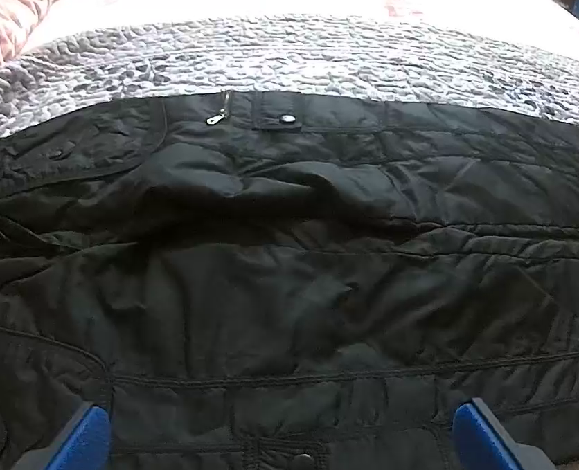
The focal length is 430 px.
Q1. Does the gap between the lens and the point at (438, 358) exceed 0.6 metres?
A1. no

